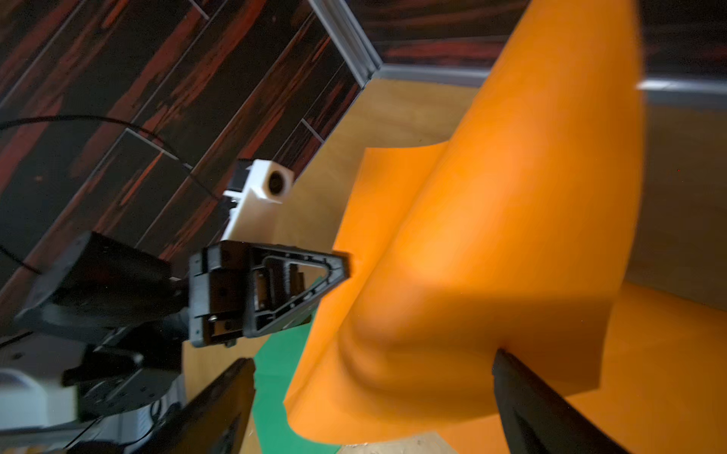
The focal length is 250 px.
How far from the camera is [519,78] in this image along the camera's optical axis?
0.075m

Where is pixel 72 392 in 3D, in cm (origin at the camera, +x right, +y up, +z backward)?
(-21.3, -11.2, -18.3)

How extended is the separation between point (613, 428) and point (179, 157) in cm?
69.8

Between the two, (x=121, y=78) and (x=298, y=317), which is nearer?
(x=298, y=317)

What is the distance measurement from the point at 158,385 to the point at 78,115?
45.6cm

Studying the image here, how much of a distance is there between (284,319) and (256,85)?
0.522 meters

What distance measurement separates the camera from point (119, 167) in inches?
18.27

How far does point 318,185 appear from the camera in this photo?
20.84 inches

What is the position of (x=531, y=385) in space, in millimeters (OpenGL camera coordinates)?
(49, -45, -75)

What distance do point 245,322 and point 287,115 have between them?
0.526 m

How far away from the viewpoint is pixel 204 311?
0.168m

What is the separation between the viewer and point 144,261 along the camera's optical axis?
187mm

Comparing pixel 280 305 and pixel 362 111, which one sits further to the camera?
pixel 362 111

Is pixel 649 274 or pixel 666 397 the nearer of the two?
pixel 666 397

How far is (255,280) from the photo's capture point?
0.611 ft

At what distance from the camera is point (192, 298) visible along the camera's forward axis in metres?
0.174

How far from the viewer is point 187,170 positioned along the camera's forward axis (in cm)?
52.6
